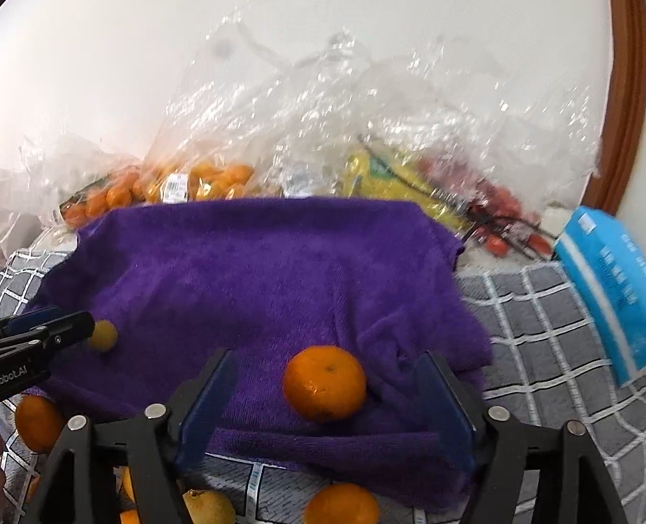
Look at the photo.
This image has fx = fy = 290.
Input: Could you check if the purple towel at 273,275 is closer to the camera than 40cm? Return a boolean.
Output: true
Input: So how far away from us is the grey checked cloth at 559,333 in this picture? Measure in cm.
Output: I'd say 17.0cm.
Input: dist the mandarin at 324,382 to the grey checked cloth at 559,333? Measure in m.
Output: Approximately 0.188m.
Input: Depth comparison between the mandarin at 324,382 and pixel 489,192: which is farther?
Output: Pixel 489,192 is the more distant one.
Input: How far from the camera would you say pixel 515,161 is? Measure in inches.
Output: The camera is 10.6in from pixel 515,161.
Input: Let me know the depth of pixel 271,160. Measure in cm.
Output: Looks like 31.0cm.
